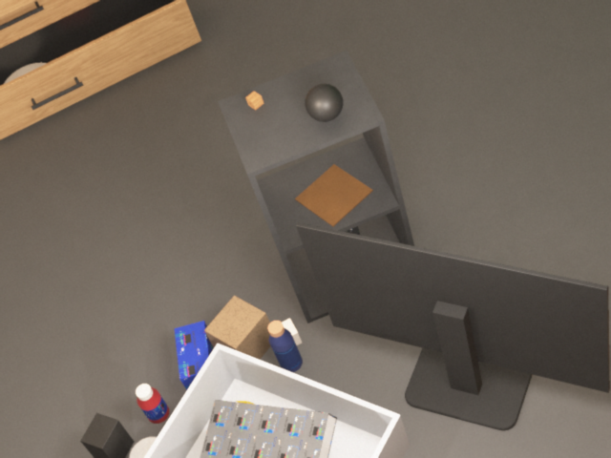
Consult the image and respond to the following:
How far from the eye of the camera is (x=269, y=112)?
202.9cm

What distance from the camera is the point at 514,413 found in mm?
2096

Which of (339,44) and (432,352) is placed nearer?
(432,352)

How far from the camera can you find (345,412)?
2123mm

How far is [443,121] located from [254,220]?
0.488 m

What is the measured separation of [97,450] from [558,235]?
102.0cm

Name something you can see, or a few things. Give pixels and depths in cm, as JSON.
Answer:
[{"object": "box", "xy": [107, 438], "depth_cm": 215.7}]

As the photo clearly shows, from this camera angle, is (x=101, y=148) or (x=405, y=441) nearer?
(x=405, y=441)

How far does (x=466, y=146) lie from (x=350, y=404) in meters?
0.728

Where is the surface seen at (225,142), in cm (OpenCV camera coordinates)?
(-19.0, -20.5, 268.8)

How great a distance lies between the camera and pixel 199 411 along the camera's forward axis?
219.3 centimetres

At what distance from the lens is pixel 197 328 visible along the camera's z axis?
89.98 inches

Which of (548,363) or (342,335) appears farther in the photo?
(342,335)

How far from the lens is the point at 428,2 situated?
282.7 cm

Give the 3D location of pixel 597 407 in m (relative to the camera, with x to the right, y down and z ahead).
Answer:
(0.536, 0.329, 2.078)

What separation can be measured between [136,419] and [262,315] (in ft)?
1.091

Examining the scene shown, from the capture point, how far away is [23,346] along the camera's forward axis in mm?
2453

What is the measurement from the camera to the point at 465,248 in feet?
7.726
